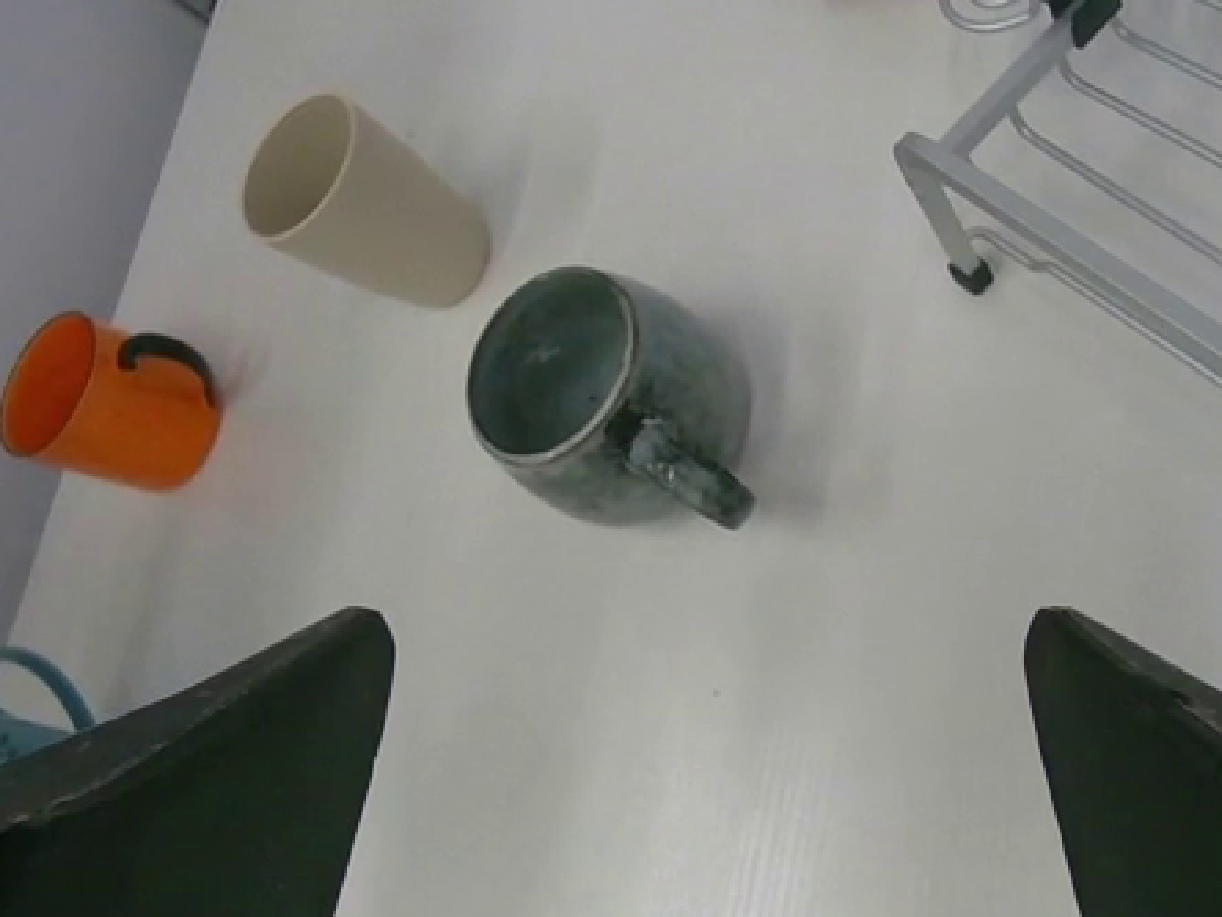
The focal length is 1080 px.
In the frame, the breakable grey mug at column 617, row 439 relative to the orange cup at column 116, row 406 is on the right.
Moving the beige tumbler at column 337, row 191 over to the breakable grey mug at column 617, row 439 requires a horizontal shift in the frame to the right.
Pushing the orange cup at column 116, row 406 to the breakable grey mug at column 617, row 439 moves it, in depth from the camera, closer
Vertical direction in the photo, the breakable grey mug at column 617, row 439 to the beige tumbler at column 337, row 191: up.
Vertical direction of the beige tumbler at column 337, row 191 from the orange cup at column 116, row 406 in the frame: up
